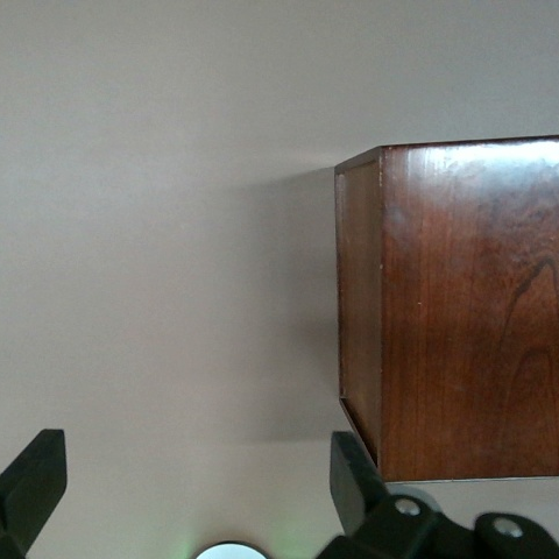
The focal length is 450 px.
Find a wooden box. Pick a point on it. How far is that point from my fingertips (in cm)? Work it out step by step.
Where the fingertips would meet: pixel (197, 455), depth: about 16.4 cm
Wooden box: pixel (467, 238), depth: about 42.6 cm
Ahead = object depth - fingertip depth = 42.6 - 16.4 = 26.2 cm
Right of the fingertips: about 23.9 cm
Down from the fingertips: about -10.6 cm
Total distance = sqrt(ahead^2 + right^2 + down^2) = sqrt(26.2^2 + 23.9^2 + (-10.6)^2) = 37.0 cm
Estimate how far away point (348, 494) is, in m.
0.13
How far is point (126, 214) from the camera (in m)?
0.65
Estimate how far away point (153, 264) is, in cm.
65.6
